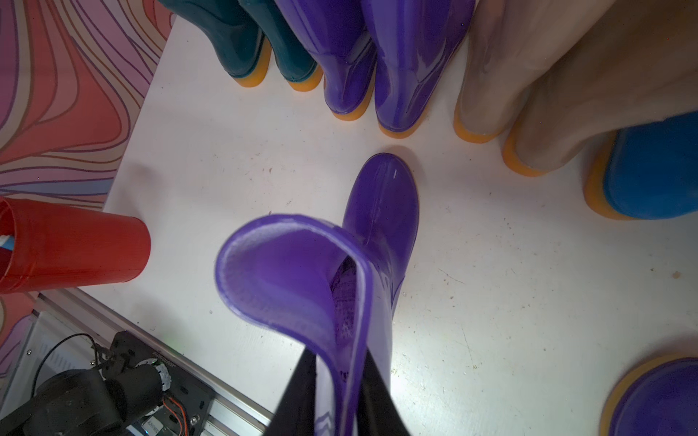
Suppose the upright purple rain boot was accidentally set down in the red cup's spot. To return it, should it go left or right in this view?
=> Right
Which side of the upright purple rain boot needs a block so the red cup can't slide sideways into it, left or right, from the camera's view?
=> Left
